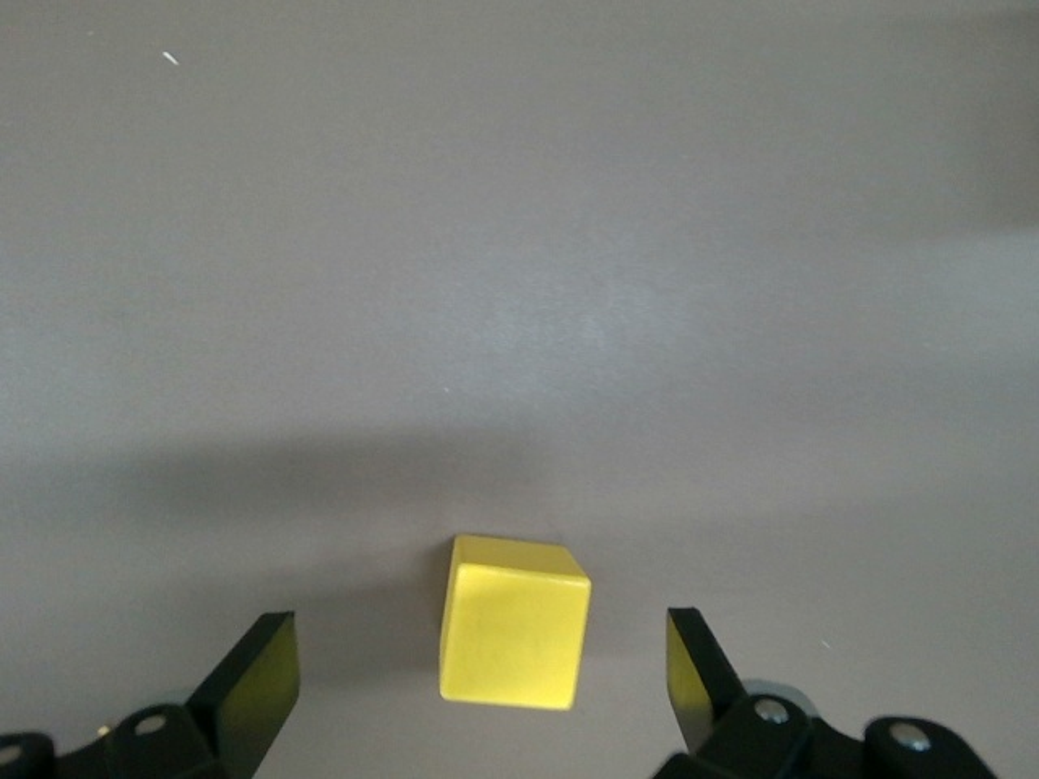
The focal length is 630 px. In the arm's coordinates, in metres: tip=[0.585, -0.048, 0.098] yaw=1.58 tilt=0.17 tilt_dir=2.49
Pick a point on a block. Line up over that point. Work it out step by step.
Block: pixel (517, 593)
Going straight down, the gripper lands at: (474, 564)
Error right in the picture ≈ 0.015 m
Error up in the picture ≈ -0.010 m
Picture right, in the arm's axes = (cos(yaw), sin(yaw)) = (cos(1.58), sin(1.58)) = (-0.009, 1.000)
Picture up, in the arm's axes = (-sin(yaw), cos(yaw)) = (-1.000, -0.009)
Move = error right · picture right + error up · picture up = 0.015 · (-0.009, 1.000) + (-0.010) · (-1.000, -0.009) = (0.010, 0.015) m
Target = tip + move = (0.585, -0.048) + (0.010, 0.015) = (0.595, -0.033) m
Length of the move = √(0.010² + 0.015²) = 0.018 m
Lined up already (within 0.02 m)? 0.018 < 0.02, so yes
